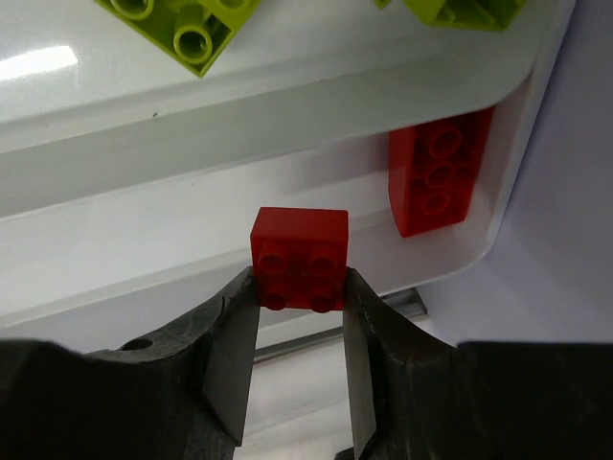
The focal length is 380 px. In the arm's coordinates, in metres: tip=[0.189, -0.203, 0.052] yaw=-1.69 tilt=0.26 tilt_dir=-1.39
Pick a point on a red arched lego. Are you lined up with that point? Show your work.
Red arched lego: at (435, 157)
Going straight down, the gripper lands at: (300, 274)
Offset right in the picture ≈ 0.060 m
Offset up in the picture ≈ 0.032 m
Picture right, in the arm's axes = (cos(yaw), sin(yaw)) = (cos(-1.69), sin(-1.69)) = (-0.119, -0.993)
Picture up, in the arm's axes = (-sin(yaw), cos(yaw)) = (0.993, -0.119)
Move = offset right × picture right + offset up × picture up = 0.060 × (-0.119, -0.993) + 0.032 × (0.993, -0.119) = (0.025, -0.063) m
Target = tip + move = (0.189, -0.203) + (0.025, -0.063) = (0.214, -0.266) m
Distance to move = √(0.025² + (-0.063)²) = 0.068 m
Lined up (within 0.02 m)? 0.068 ≥ 0.02, so no
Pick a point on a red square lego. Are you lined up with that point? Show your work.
Red square lego: at (299, 244)
Going straight down, the gripper lands at: (300, 274)
Offset right in the picture ≈ -0.002 m
Offset up in the picture ≈ 0.028 m
Picture right, in the arm's axes = (cos(yaw), sin(yaw)) = (cos(-1.69), sin(-1.69)) = (-0.119, -0.993)
Picture up, in the arm's axes = (-sin(yaw), cos(yaw)) = (0.993, -0.119)
Move = offset right × picture right + offset up × picture up = -0.002 × (-0.119, -0.993) + 0.028 × (0.993, -0.119) = (0.028, -0.001) m
Target = tip + move = (0.189, -0.203) + (0.028, -0.001) = (0.217, -0.204) m
Distance to move = √(0.028² + (-0.001)²) = 0.028 m
Lined up (within 0.02 m)? 0.028 ≥ 0.02, so no
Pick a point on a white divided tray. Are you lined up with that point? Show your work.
White divided tray: at (118, 208)
Going straight down, the gripper lands at: (300, 274)
Offset right in the picture ≈ -0.068 m
Offset up in the picture ≈ 0.016 m
Picture right, in the arm's axes = (cos(yaw), sin(yaw)) = (cos(-1.69), sin(-1.69)) = (-0.119, -0.993)
Picture up, in the arm's axes = (-sin(yaw), cos(yaw)) = (0.993, -0.119)
Move = offset right × picture right + offset up × picture up = -0.068 × (-0.119, -0.993) + 0.016 × (0.993, -0.119) = (0.024, 0.066) m
Target = tip + move = (0.189, -0.203) + (0.024, 0.066) = (0.213, -0.137) m
Distance to move = √(0.024² + 0.066²) = 0.070 m
Lined up (within 0.02 m)? 0.070 ≥ 0.02, so no
